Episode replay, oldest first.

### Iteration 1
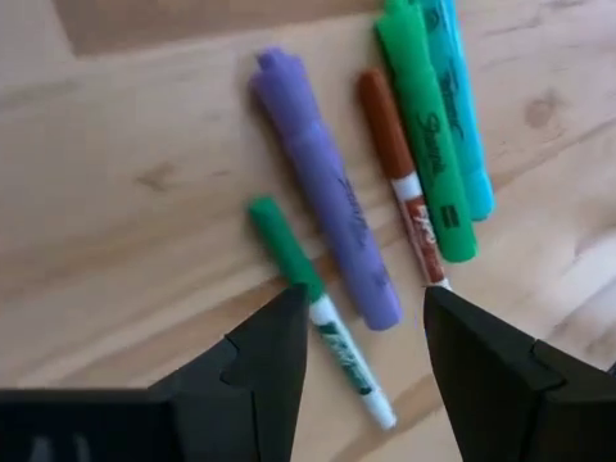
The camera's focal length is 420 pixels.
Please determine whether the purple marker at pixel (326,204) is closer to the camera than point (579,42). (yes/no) Yes
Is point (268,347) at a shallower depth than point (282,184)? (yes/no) Yes
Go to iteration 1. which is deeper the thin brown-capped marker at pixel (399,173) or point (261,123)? thin brown-capped marker at pixel (399,173)
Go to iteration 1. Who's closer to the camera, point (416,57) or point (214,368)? point (214,368)

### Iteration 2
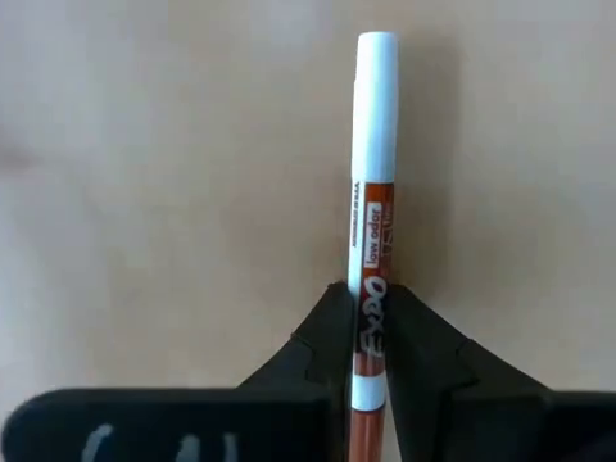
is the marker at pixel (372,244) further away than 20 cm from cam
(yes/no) No
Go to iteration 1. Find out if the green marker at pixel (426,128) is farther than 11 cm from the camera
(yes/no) Yes
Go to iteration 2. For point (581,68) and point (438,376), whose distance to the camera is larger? point (581,68)
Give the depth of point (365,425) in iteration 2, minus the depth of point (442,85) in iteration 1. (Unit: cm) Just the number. -7.1
